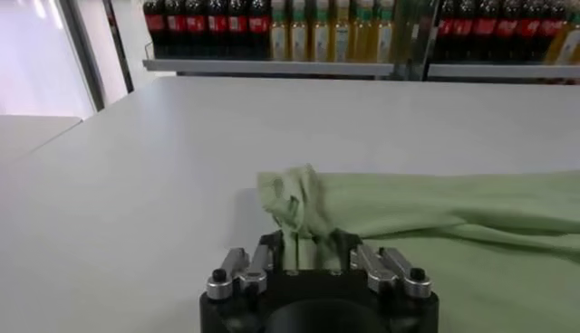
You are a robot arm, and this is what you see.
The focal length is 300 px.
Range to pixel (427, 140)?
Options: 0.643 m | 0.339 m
0.339 m
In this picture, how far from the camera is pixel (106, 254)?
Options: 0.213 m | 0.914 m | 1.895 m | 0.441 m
0.213 m
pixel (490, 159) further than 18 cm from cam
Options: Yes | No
Yes
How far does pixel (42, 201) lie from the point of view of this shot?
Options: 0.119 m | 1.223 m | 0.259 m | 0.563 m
0.259 m
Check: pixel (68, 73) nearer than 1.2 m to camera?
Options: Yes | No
No
